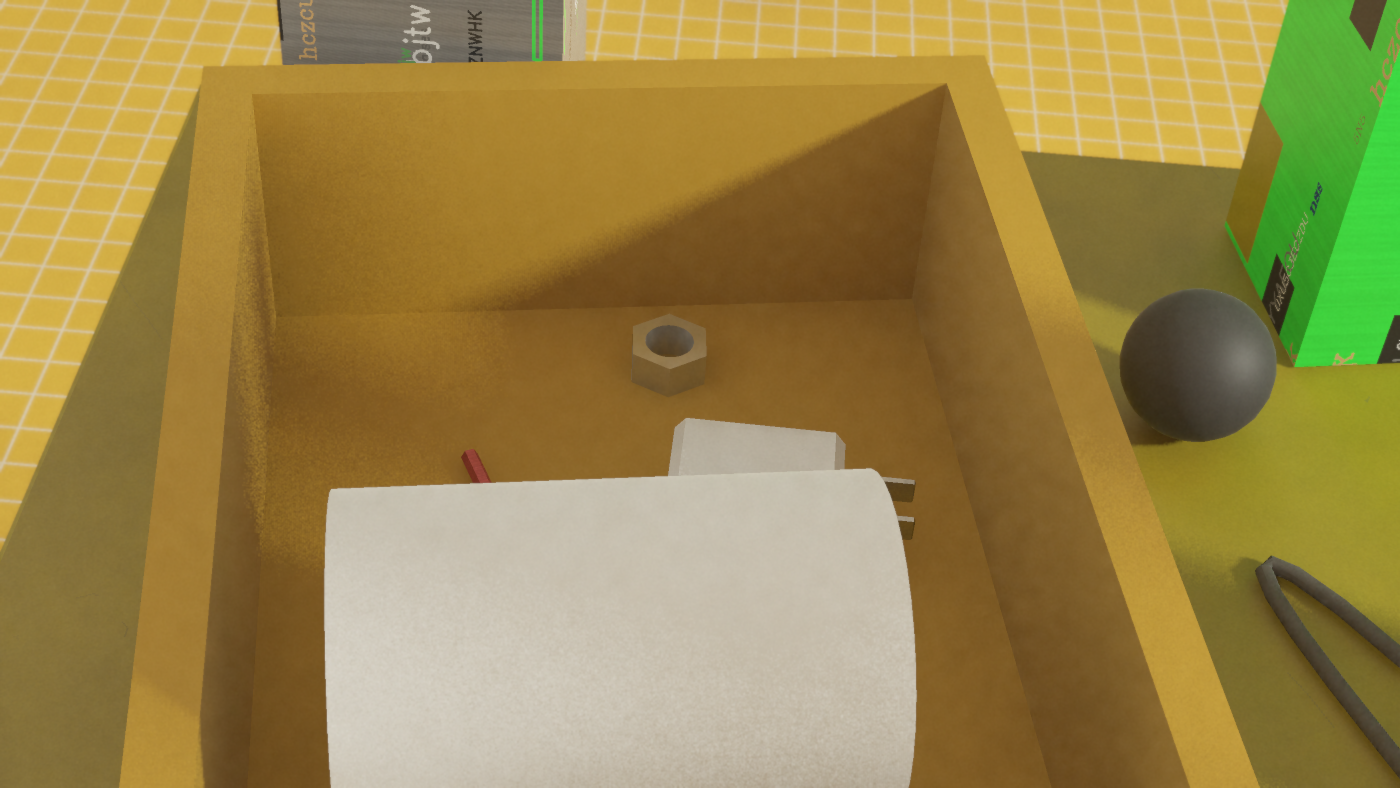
[request] Report the depth value at the mug at (620, 634). Give it in meters.
[reply] ~0.365 m.
[request] What distance is the nut at (672, 342) from the camera at? Give it in meters.
[reply] ~0.556 m.
[request] How far away does the ball at (1198, 365) sit from the point where this was shot? Give it in meters.
[reply] ~0.522 m.
[request] Could you work out the distance between the ball at (1198, 365) and the mug at (620, 634)? Give it in meters.
[reply] ~0.215 m.
[request] Tell me how far into the scene the spot at (1093, 3) sits, measured from the camera. Give it in meters.
[reply] ~2.370 m.
[request] Answer this for the image: the spot at (862, 12) closer to the camera than the spot at (568, 118)?
[reply] No.
